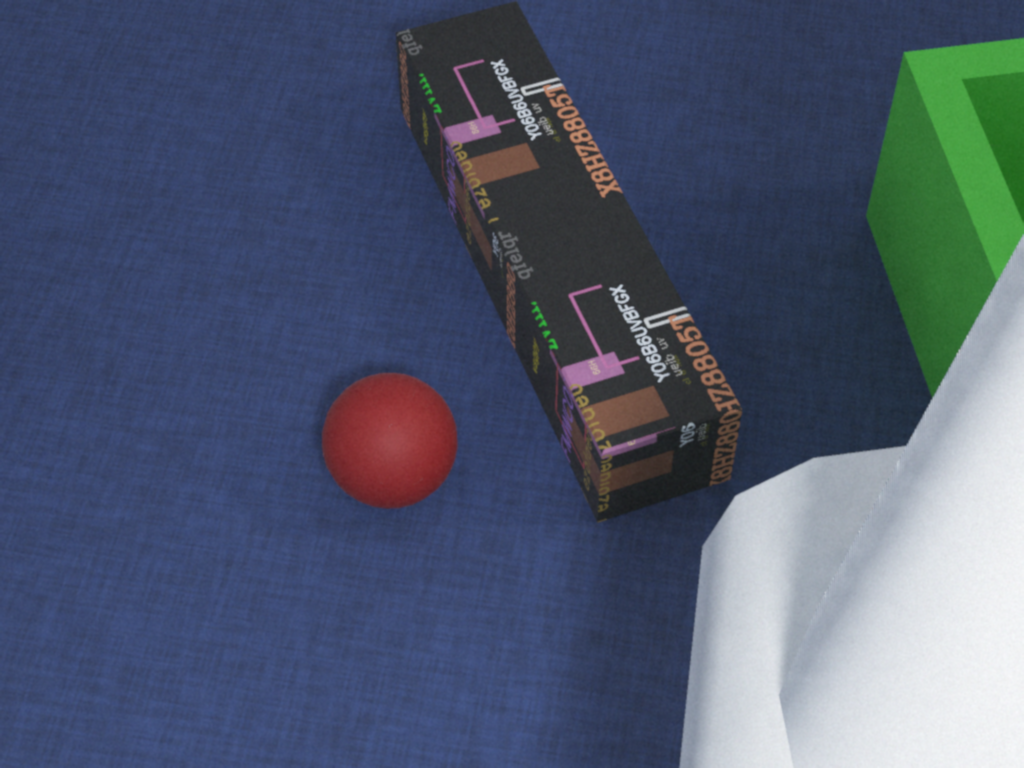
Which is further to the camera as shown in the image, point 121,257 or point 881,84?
point 881,84

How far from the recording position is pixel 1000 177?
539 mm

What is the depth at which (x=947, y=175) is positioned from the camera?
1.789ft

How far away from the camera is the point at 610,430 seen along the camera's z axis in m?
0.53

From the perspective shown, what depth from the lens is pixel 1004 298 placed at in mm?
223

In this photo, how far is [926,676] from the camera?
0.25 m

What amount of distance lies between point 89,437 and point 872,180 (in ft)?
0.90

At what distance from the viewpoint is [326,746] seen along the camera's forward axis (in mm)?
517

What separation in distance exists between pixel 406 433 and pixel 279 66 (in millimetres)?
195

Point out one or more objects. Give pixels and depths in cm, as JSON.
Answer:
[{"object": "ball", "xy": [389, 440], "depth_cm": 53.2}]

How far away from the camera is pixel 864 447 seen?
0.57m

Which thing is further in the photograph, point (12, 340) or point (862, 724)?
point (12, 340)

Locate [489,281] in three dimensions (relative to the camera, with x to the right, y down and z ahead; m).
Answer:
(-0.007, -0.033, 0.602)

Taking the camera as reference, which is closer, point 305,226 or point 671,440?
point 671,440

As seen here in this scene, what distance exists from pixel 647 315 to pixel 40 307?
199mm

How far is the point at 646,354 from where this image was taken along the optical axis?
0.55 m

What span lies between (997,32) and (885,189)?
0.12 metres

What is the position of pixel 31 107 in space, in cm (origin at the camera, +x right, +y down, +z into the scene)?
(-16.8, -9.7, 66.0)
